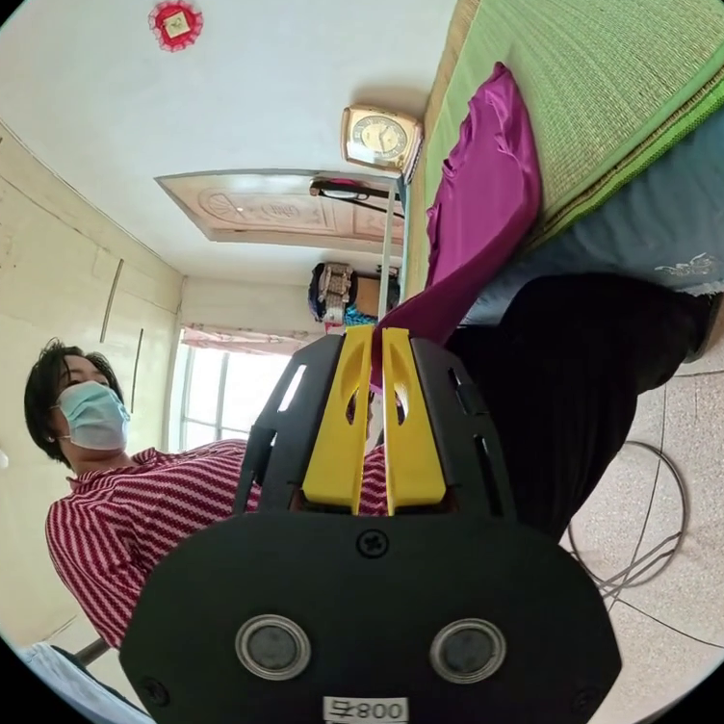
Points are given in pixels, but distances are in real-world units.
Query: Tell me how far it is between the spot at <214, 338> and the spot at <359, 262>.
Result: Around 161 centimeters, point to point.
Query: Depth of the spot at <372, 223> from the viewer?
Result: The spot at <372, 223> sits about 150 centimeters away.
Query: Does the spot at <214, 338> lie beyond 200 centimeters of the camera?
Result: yep
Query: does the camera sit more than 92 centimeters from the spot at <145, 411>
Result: yep
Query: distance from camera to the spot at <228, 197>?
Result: Close to 125 centimeters.
